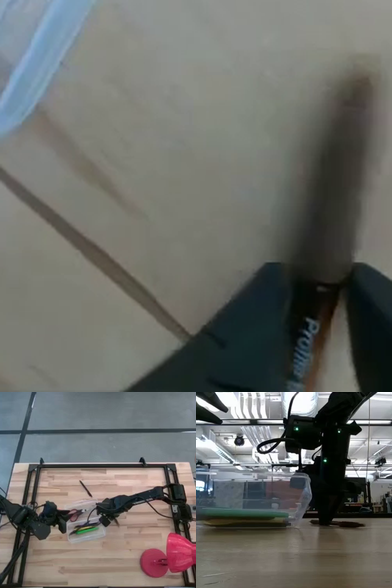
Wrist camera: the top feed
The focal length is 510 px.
quick q: the brown pencil at (330, 192) under 0.05 m from the cam? (Y/N)
N.
The point at (221, 100) is how far from the brown pencil at (330, 192)?
0.028 m.
Could you figure out which of the point at (233, 335) and the point at (353, 256) is farther away?
The point at (353, 256).
Can you tell how far the point at (105, 46) is from the camera?
0.098 m.
What's the distance from my viewpoint to the point at (266, 43)?
0.096 m.
Quick check: how far is the point at (266, 43) from the point at (80, 108)?
0.037 m.
Estimate the distance between the camera and the point at (221, 100).
0.098 m.
Roughly how far is the point at (353, 256) from the point at (91, 311) in the actual scene?
0.054 m.
